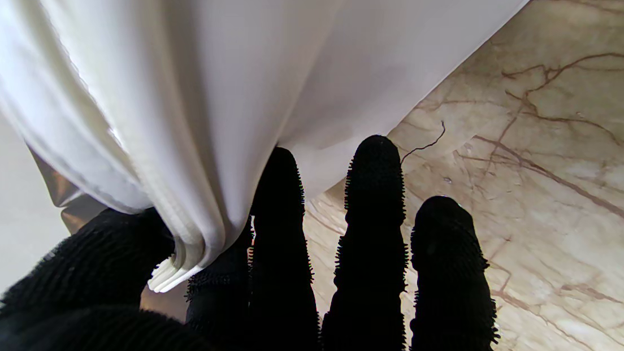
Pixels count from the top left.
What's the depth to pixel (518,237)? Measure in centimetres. 15.4
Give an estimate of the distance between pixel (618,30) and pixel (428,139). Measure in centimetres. 7.7
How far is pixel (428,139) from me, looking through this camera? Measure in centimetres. 16.4
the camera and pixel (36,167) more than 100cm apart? no
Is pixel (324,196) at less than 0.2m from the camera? no
